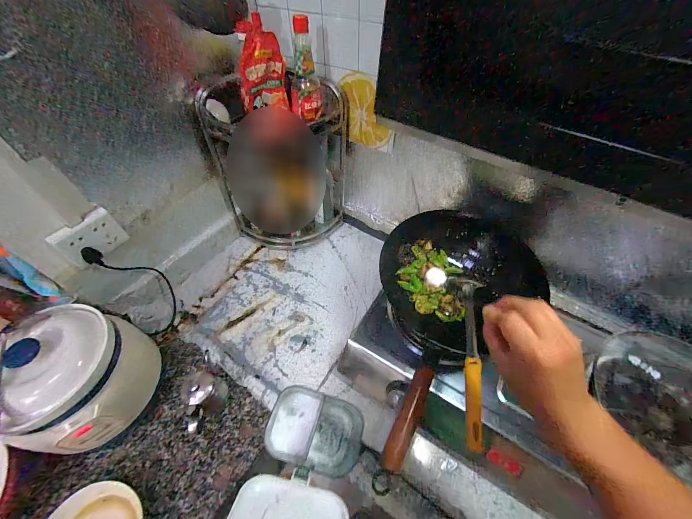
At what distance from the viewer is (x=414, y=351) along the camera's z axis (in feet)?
2.03

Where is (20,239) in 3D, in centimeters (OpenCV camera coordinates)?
(-60.1, -3.7, 54.3)

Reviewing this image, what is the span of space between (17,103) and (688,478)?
126.8 centimetres

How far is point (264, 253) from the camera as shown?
0.92m

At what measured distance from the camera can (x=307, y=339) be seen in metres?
0.76

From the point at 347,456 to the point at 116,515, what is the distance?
45.7cm

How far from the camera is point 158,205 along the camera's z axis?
72.1 centimetres

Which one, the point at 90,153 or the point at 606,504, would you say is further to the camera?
the point at 90,153

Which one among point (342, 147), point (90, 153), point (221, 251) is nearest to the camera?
point (90, 153)

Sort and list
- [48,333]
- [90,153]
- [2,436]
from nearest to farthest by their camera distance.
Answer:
[2,436] → [48,333] → [90,153]

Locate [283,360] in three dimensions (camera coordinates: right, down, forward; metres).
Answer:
(-0.155, 0.249, 0.724)

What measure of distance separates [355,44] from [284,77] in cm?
16.6

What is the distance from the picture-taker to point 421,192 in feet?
2.56

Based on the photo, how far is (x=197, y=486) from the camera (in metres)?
0.56

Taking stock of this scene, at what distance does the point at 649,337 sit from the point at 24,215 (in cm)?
127.0

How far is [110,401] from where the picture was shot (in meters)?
0.53

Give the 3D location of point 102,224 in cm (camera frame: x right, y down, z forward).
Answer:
(-50.3, -7.2, 60.7)

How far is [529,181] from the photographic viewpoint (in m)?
0.61

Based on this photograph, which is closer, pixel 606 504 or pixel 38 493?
pixel 606 504

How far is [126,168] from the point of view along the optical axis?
62.1 cm

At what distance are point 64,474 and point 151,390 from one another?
0.18 metres

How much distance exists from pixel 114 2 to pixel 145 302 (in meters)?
0.63

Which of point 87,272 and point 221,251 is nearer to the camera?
point 87,272
